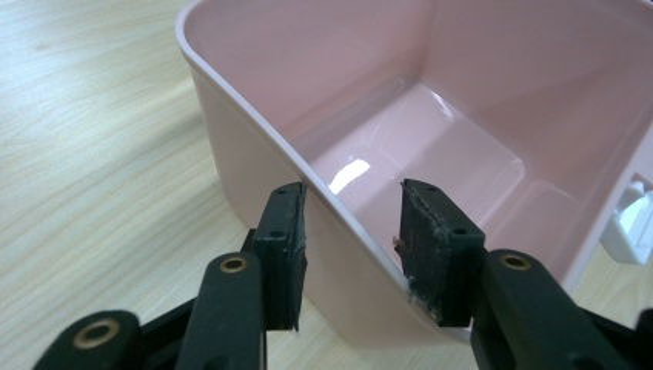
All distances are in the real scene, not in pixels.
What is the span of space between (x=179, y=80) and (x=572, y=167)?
311 millimetres

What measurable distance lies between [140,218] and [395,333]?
6.92 inches

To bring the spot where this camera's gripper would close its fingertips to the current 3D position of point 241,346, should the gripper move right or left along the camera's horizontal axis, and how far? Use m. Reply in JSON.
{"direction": "left", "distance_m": 0.022}

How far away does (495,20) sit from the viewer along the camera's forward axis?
0.234m

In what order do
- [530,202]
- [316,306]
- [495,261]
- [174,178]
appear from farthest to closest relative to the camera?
[530,202]
[174,178]
[316,306]
[495,261]

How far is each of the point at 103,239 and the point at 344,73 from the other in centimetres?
20.0

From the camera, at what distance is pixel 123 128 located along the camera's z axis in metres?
0.245

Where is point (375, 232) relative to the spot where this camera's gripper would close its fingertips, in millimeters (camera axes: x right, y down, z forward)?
(24, 25, 119)

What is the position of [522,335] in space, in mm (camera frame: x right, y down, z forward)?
(30, 23, 51)

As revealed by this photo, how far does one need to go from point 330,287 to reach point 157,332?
0.335ft

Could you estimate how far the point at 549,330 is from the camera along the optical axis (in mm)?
50

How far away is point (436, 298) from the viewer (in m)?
0.076

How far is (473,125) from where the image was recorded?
291 millimetres

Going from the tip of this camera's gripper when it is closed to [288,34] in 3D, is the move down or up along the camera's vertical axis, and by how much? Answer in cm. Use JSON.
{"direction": "up", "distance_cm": 9.8}

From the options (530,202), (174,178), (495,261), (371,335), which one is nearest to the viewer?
(495,261)

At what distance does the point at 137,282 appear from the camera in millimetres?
195

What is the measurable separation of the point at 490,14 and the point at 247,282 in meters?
0.256

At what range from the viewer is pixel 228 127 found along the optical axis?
13.7cm

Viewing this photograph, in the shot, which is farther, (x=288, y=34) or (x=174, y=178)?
(x=174, y=178)

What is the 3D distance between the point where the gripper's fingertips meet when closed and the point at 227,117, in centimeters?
6.1

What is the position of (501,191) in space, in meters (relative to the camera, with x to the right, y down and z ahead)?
(0.137, 0.005, 0.262)

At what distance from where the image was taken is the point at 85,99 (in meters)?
0.253

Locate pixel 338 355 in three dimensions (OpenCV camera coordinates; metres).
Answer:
(0.007, 0.097, 0.191)

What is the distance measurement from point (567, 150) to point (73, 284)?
335 mm

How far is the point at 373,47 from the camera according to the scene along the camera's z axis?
262 millimetres

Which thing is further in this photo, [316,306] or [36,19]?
[36,19]

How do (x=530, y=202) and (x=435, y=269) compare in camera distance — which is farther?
(x=530, y=202)
